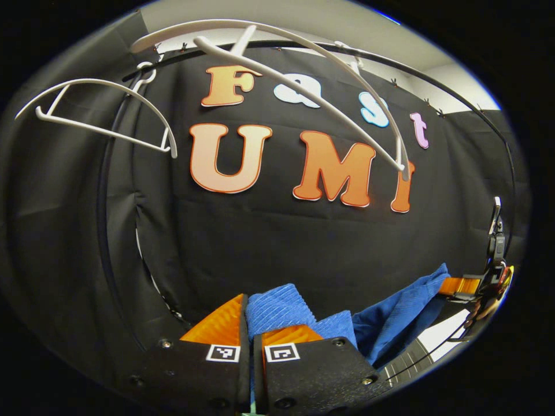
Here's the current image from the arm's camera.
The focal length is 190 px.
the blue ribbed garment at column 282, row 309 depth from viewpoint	10.5 centimetres
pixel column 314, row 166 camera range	68.3 centimetres
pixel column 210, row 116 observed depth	62.5 centimetres
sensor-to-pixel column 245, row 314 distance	10.1 centimetres
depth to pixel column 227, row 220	69.0 centimetres
